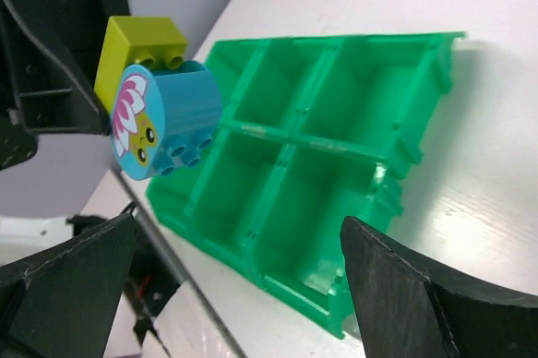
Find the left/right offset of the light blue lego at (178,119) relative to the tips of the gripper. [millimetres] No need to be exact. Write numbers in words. twenty-six millimetres left
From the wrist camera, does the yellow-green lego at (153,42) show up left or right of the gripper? left
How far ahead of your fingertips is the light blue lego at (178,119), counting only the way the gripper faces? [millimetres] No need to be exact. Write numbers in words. thirty-eight millimetres
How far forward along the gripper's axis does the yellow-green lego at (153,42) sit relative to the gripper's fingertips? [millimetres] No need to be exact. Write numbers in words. sixty-nine millimetres
